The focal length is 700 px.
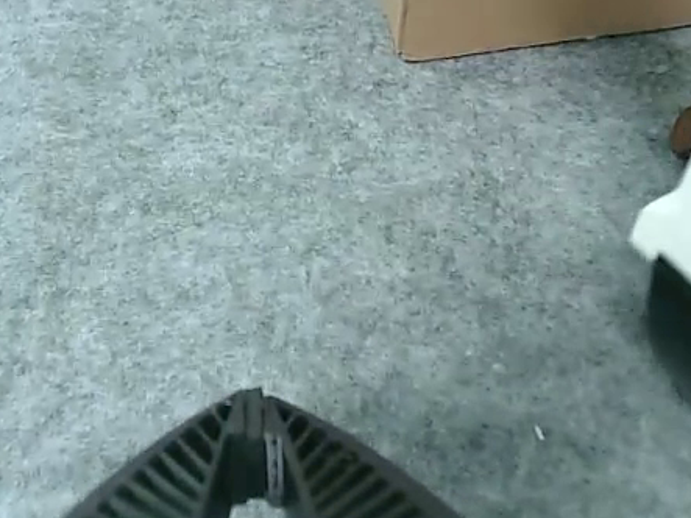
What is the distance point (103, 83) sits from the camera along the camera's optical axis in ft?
0.805

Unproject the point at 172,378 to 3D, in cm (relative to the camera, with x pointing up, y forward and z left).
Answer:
(-3.3, 18.9, 4.7)

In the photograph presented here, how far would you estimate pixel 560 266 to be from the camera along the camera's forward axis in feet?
0.684

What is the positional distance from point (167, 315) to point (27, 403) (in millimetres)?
44

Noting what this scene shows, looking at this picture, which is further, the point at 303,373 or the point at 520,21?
the point at 520,21

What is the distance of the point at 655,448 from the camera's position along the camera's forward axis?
18.1cm

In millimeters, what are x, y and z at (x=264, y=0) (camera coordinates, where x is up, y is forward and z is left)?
(97, 269, 31)

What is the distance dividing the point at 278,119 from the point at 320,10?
5.5cm

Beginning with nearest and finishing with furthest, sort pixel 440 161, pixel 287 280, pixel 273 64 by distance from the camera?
pixel 287 280 < pixel 440 161 < pixel 273 64

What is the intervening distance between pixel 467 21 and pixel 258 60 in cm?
7.3

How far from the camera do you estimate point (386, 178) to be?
0.737ft

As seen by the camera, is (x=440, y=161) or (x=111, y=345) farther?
(x=440, y=161)

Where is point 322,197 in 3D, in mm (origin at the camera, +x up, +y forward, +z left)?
(19, 221, 7)

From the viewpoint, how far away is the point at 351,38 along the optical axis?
0.847 feet

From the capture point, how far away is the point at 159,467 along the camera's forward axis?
10.0 cm

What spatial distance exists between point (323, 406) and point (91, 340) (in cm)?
6.8

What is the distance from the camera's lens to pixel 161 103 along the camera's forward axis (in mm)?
241

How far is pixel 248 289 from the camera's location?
0.203m

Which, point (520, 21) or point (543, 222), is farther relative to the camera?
point (520, 21)

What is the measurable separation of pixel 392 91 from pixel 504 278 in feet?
0.261

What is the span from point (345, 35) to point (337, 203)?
0.075 meters

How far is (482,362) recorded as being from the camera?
0.192m

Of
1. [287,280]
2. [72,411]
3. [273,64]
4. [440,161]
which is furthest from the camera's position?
[273,64]
